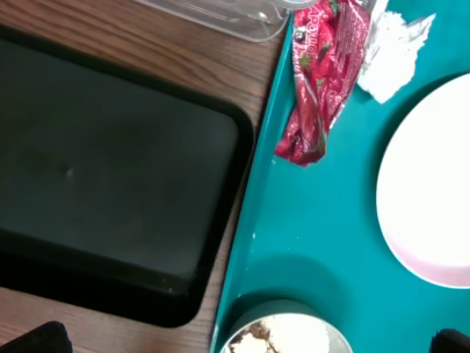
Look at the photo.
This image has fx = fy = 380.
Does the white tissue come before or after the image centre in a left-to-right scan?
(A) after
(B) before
(A) after
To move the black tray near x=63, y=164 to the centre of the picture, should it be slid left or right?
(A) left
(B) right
(B) right
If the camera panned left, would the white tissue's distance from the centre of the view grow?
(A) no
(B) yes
(B) yes
